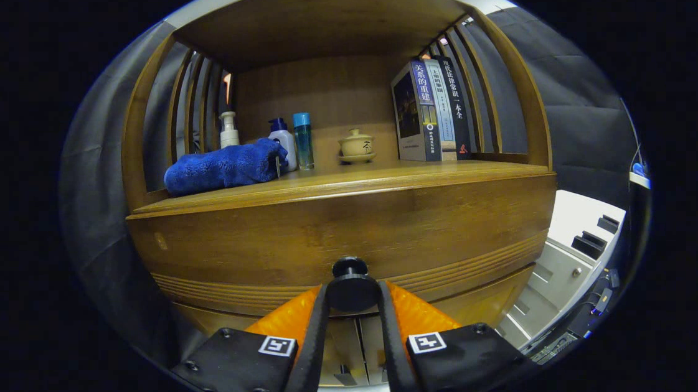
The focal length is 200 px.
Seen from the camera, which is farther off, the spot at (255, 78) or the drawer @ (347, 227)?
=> The spot at (255, 78), I'd say.
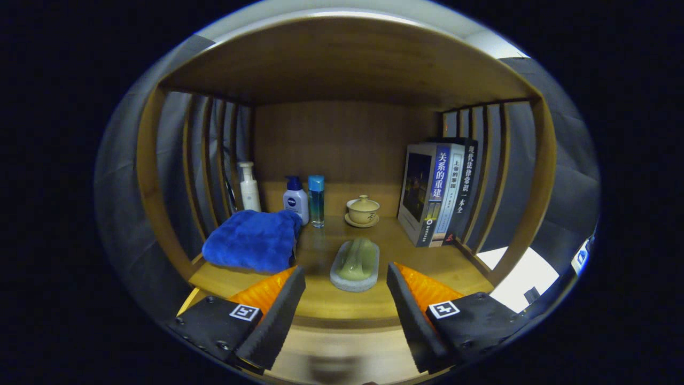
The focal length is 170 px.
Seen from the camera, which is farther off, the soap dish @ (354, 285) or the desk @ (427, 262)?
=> The desk, I'd say.
